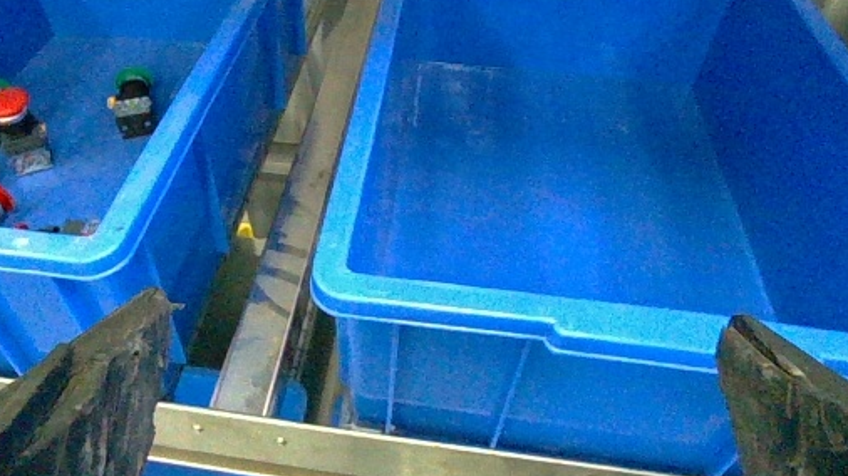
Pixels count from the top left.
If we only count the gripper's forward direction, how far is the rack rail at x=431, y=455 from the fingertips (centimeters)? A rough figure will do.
19 centimeters
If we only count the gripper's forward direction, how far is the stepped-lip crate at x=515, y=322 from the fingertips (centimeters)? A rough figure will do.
16 centimeters
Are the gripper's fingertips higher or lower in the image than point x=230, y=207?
Lower
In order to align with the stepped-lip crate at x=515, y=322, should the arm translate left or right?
Right
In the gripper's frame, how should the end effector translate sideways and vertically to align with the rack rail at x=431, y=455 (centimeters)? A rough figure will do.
Right by 2 centimeters, down by 28 centimeters
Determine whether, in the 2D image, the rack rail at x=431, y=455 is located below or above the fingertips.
Below
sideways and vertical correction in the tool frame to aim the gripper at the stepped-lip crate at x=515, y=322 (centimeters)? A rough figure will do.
Right by 6 centimeters, down by 15 centimeters
